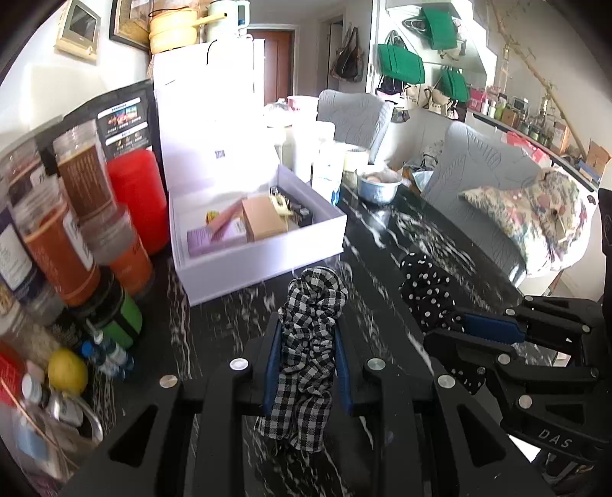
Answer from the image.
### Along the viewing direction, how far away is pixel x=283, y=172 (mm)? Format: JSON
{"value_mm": 430}

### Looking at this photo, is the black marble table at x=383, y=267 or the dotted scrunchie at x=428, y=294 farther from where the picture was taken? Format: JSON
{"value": "black marble table"}

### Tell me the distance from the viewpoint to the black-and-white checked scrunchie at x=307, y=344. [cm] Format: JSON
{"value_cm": 10.4}

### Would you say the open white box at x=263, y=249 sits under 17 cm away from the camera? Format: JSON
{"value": false}

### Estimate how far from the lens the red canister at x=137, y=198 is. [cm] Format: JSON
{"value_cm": 25.2}

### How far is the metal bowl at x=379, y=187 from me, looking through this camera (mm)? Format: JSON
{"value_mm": 408}

